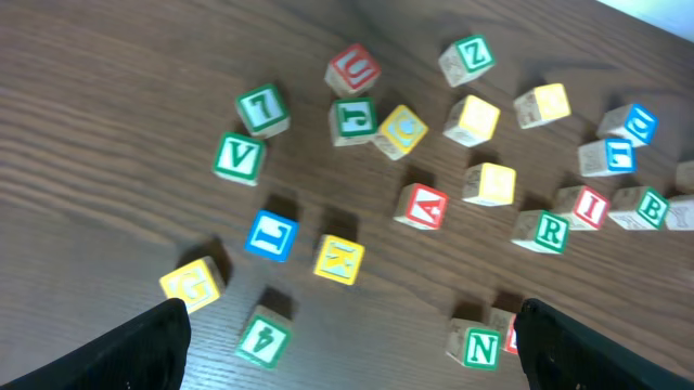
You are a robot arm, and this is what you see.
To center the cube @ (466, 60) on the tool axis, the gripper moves 99 millimeters to the right and 45 millimeters up.
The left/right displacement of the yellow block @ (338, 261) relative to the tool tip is 7 millimeters to the left.
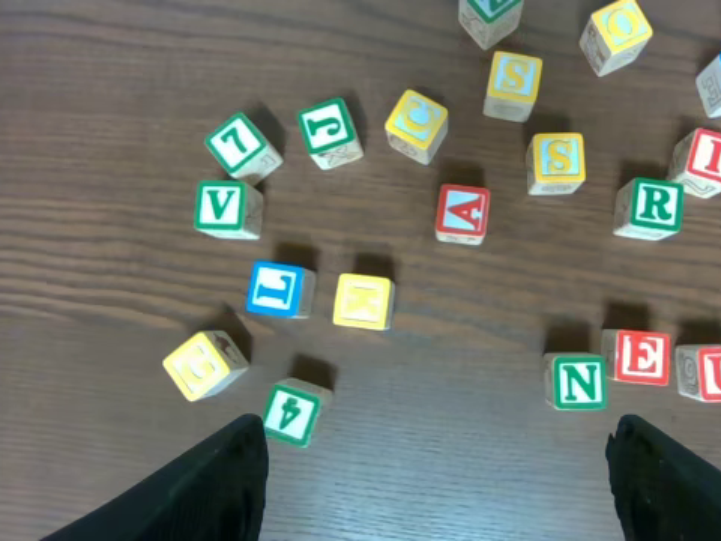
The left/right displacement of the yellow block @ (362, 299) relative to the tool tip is 41 millimeters to the left.
